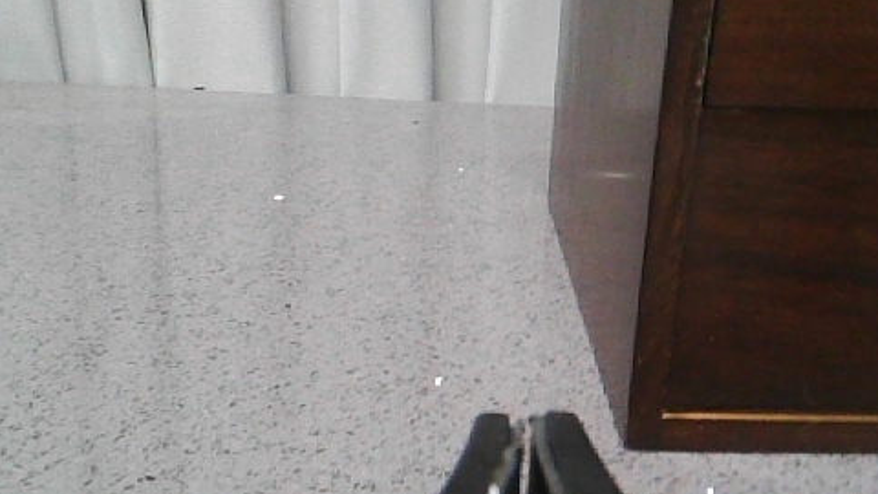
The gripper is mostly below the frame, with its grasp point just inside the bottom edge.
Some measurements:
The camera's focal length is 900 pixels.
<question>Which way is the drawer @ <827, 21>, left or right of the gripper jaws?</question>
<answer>Easy: right.</answer>
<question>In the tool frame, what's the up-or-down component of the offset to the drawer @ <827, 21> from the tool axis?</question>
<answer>I'd say 3.5 cm up.</answer>
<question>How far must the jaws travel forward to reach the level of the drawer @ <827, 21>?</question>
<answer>16.2 cm more.</answer>
